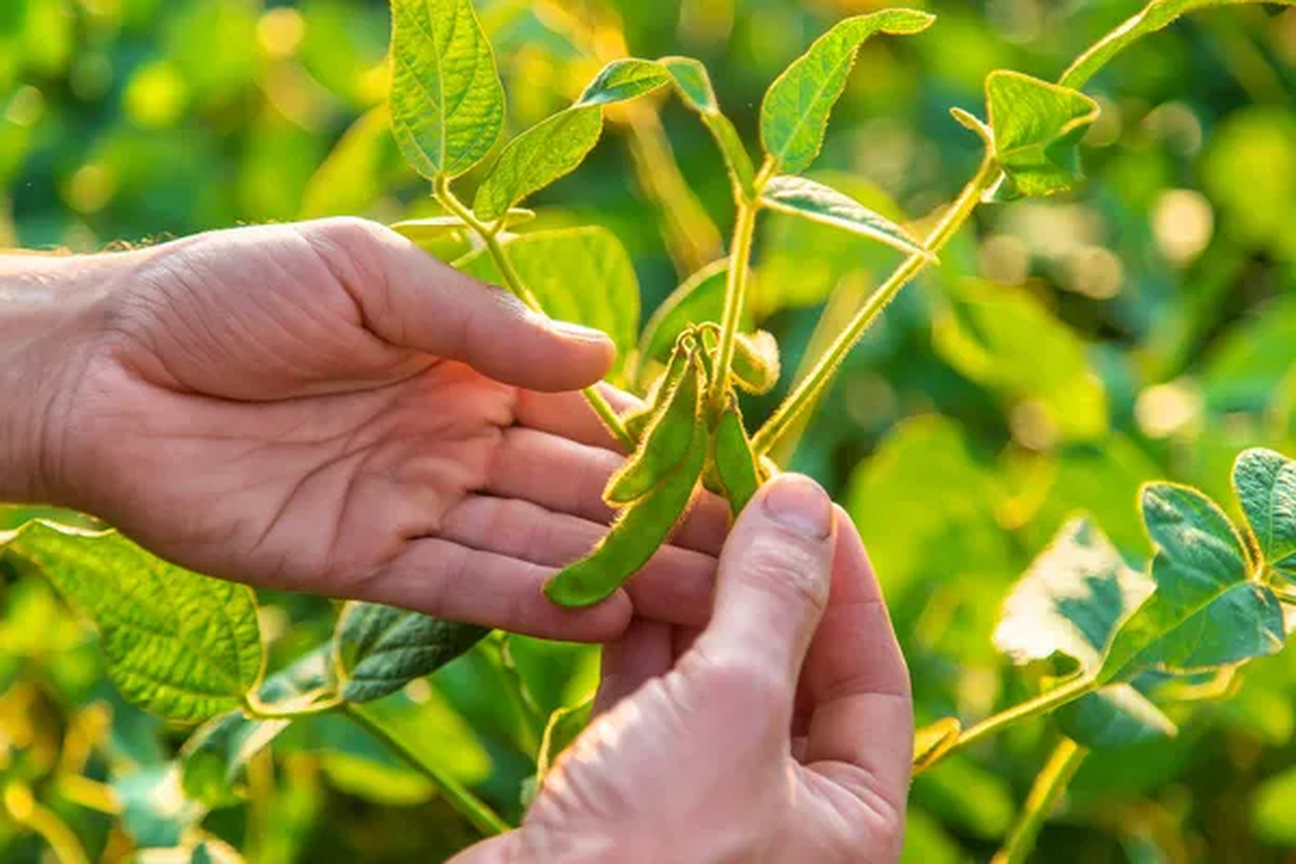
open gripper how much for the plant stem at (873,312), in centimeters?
About 0.4 centimeters, judging by the image.
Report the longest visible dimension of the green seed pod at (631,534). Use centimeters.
5.0 centimeters, roughly.
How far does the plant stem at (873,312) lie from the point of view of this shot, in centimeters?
About 57.9 centimeters.
